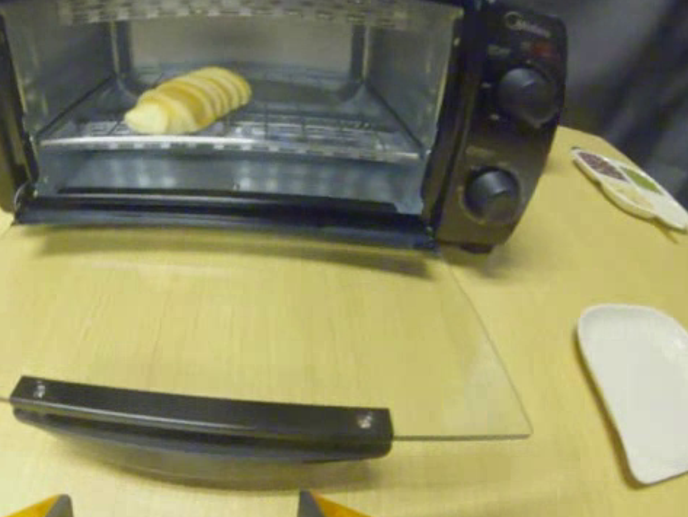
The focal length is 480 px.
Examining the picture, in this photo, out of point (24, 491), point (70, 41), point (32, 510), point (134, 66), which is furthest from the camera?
point (134, 66)

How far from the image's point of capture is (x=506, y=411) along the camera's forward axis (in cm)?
23.0

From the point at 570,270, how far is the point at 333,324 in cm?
21.9

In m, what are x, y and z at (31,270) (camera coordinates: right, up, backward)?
(-0.198, -0.003, -0.258)

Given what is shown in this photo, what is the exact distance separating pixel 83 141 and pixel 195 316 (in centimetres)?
14.4

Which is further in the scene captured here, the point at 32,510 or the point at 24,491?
the point at 24,491

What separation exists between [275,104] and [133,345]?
0.325m

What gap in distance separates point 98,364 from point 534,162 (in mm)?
285

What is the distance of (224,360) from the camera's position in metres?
0.226

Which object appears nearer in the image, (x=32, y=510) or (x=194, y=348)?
(x=32, y=510)

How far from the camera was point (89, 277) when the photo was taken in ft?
0.856

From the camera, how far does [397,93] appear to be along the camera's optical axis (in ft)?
1.147

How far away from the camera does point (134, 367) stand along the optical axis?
0.692 feet

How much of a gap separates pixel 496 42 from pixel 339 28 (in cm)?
24.0

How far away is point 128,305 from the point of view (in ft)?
0.809

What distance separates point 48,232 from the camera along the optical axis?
0.294 metres

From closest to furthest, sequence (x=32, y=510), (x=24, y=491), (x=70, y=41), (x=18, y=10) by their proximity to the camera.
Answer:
(x=32, y=510) < (x=24, y=491) < (x=18, y=10) < (x=70, y=41)

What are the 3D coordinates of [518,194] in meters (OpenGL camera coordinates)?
(0.111, 0.047, -0.281)

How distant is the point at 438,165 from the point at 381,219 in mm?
53

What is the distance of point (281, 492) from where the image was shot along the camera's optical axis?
17.2cm

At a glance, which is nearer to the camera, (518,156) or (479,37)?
(479,37)

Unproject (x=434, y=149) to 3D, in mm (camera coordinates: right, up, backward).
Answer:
(58, 76, -283)

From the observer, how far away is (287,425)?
14.7cm
